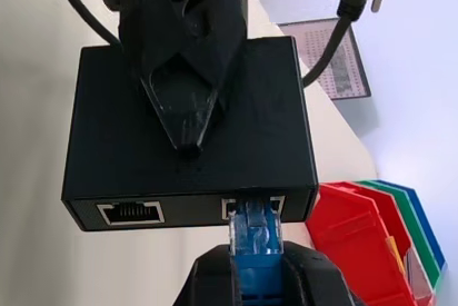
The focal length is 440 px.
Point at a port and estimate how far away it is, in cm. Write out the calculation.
Pixel: (131, 213)
Edge pixels: (101, 213), (162, 213)
Apparent size = 162 − 101 = 61 px
True size ≈ 1.6 cm
Distance = focal length × true size / apparent size = 440 × 1.6 / 61 = 11.5 cm
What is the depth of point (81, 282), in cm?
21.4
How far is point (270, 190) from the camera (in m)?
0.106
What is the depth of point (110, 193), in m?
0.107
